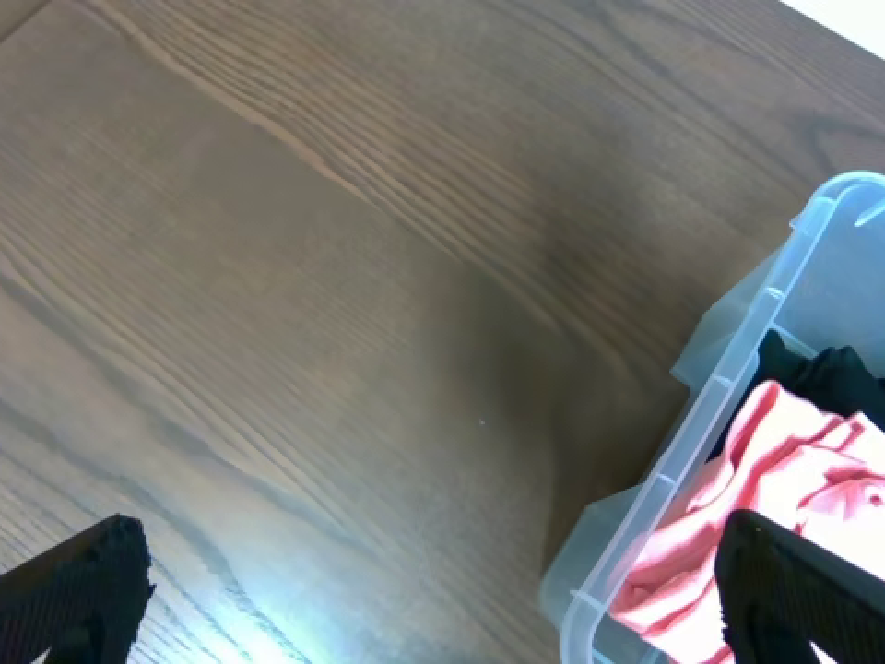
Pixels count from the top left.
the pink garment @ (801, 482) fingertip range (cm): 22.5
